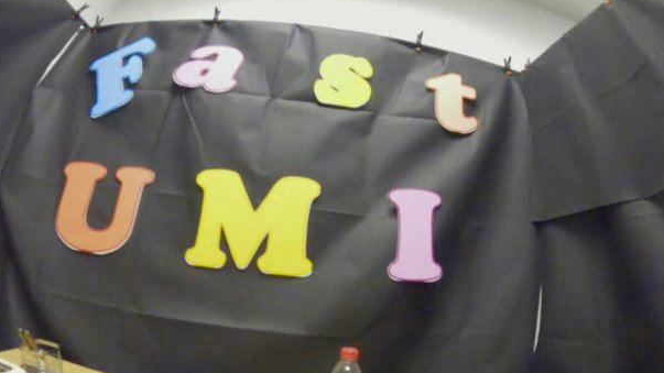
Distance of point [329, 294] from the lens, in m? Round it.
0.92 meters

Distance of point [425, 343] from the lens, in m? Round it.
0.91 meters

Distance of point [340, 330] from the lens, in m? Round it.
0.88 meters

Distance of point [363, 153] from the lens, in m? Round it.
1.10 meters

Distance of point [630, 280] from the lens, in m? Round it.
0.59 meters

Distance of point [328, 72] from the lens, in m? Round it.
1.17 meters

